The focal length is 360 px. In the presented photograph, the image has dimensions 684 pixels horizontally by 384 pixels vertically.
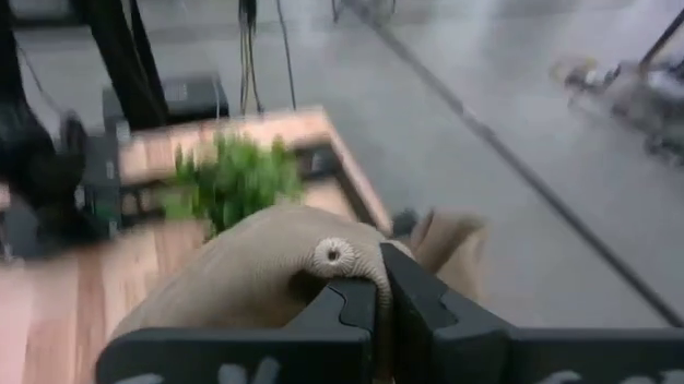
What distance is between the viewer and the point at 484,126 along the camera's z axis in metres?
2.236

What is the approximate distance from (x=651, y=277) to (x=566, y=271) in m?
0.402

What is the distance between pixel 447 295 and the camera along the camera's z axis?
0.070 m

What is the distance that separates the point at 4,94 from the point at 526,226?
6.111ft

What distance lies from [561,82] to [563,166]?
3.408ft

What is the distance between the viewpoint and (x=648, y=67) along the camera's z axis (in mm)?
2633

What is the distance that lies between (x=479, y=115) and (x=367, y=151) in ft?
2.886

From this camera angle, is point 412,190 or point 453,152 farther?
point 453,152

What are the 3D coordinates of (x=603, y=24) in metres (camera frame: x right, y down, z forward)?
(2.613, -1.674, 3.511)

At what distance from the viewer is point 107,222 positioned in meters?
0.443

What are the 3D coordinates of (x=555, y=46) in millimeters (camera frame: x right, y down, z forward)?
(1898, -1295, 3127)

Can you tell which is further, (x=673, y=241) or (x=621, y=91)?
(x=621, y=91)

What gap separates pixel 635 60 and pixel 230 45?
3.317 m

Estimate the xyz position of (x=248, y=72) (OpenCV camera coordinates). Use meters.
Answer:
(-0.383, -0.490, 1.453)

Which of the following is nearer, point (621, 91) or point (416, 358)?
point (416, 358)

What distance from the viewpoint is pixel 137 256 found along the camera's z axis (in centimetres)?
44.3

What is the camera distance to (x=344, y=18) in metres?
3.048

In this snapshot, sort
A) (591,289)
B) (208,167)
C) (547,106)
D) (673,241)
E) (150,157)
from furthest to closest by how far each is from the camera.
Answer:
(547,106), (673,241), (591,289), (150,157), (208,167)

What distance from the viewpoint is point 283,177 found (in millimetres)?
381

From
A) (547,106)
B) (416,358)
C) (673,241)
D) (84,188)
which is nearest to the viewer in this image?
(416,358)

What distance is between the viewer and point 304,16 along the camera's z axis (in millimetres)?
2974

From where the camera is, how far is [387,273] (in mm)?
86

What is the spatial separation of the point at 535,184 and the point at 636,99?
4.626 feet
